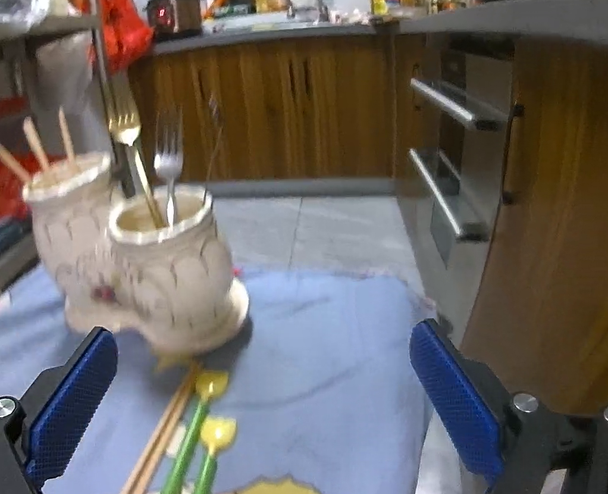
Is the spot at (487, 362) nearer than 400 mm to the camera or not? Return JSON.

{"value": false}

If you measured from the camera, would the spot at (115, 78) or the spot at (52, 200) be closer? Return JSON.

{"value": "spot at (52, 200)"}

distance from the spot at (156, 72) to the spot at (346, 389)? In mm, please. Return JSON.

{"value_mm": 1606}

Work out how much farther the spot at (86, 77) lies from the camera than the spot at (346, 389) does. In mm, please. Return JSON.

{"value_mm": 672}

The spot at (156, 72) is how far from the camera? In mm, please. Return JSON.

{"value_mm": 1409}

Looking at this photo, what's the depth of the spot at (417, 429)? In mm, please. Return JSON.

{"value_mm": 225}

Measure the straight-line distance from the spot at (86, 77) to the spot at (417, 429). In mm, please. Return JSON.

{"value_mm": 1228}

